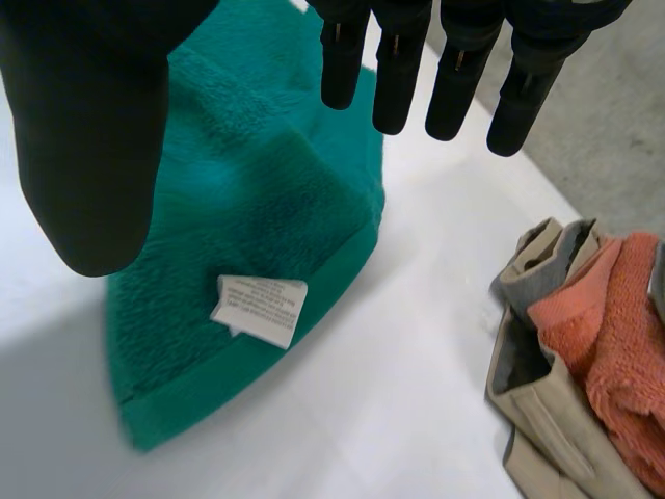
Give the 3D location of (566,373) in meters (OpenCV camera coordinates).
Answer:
(0.129, 0.069, 0.221)

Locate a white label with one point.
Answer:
(260, 309)

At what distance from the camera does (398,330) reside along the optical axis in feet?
0.782

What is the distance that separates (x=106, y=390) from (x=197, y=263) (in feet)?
0.203

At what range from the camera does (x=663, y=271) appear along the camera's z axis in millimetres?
274

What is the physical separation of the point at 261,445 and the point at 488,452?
13.5 centimetres

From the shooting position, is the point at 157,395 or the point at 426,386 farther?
the point at 426,386

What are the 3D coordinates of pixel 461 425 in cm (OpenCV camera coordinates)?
(7.3, 9.9, 22.5)

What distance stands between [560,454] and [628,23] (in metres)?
0.509

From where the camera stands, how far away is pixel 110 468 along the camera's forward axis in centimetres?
13.8

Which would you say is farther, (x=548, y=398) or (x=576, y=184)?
(x=576, y=184)

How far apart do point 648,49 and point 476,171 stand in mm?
266

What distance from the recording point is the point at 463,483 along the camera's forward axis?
0.672 ft

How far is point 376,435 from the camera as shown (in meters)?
0.193

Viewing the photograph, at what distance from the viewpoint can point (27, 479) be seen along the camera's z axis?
0.417 ft

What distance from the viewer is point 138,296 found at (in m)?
0.165

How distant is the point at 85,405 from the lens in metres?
0.142

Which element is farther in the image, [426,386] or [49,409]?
[426,386]

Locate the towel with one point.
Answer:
[260, 207]
